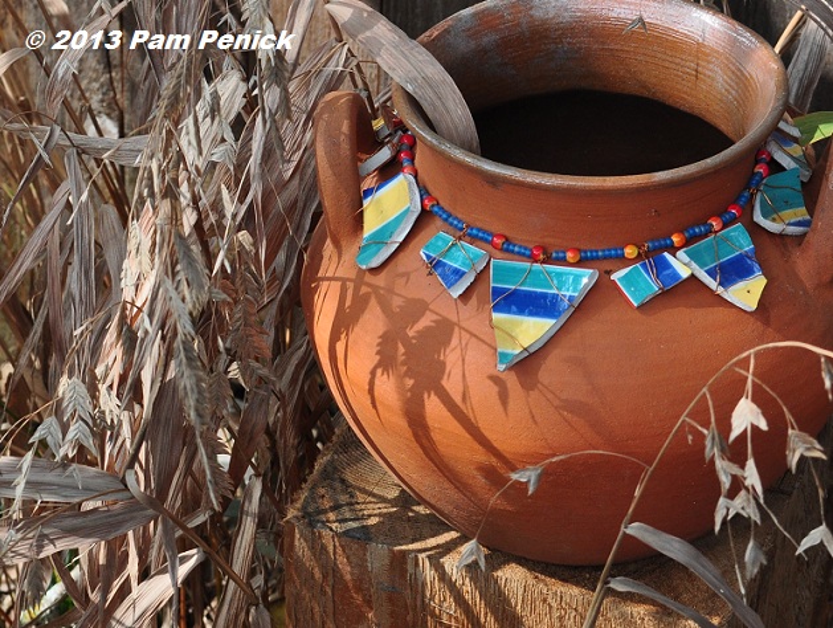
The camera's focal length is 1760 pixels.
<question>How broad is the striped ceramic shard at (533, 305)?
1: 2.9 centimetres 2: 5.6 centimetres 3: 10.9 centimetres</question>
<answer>2</answer>
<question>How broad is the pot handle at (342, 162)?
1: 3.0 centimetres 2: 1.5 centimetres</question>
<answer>1</answer>
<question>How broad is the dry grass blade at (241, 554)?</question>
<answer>1.2 centimetres</answer>
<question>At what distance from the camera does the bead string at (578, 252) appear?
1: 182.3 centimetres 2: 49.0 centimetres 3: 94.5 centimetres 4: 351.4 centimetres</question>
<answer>3</answer>
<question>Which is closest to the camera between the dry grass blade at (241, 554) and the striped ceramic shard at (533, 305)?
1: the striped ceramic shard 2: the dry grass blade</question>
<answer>1</answer>
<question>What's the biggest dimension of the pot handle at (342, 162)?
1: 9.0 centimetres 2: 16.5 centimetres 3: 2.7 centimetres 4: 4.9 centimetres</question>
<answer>1</answer>
